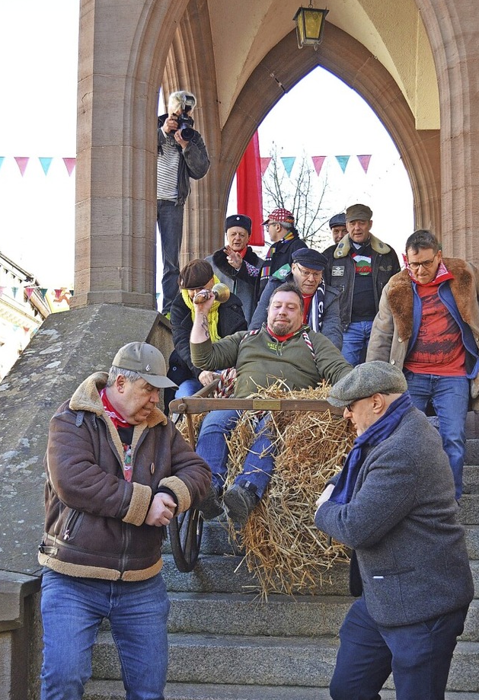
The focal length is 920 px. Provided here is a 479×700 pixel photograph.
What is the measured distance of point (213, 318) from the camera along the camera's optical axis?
6184 millimetres

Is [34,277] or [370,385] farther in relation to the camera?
[34,277]

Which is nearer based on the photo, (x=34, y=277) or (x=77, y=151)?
(x=77, y=151)

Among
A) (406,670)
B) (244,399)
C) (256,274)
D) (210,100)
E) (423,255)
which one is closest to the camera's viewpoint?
(406,670)

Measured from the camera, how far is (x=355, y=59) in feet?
46.3

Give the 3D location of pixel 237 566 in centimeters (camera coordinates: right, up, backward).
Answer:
(-1, -103, -441)

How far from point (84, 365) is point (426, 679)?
133 inches

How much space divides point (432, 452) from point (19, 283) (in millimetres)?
30448

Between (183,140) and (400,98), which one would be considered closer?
(183,140)

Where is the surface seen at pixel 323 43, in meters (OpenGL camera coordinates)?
(1.29, 4.72, -14.19)

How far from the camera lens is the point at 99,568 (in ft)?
10.9

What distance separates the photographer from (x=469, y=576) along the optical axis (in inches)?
121

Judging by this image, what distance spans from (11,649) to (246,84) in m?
11.4

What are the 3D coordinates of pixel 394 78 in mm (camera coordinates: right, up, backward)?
(2331, 4100, -13924)

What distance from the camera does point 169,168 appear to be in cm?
874

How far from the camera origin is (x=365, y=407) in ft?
10.5

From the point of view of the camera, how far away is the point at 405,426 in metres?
3.10

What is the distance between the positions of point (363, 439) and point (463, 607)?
0.64 meters

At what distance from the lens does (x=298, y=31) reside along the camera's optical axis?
11.5 m

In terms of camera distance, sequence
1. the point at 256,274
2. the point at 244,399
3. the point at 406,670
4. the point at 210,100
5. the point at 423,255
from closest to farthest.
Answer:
1. the point at 406,670
2. the point at 244,399
3. the point at 423,255
4. the point at 256,274
5. the point at 210,100

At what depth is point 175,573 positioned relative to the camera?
15.4 feet

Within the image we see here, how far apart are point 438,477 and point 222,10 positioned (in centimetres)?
1152

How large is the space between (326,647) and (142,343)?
5.47ft
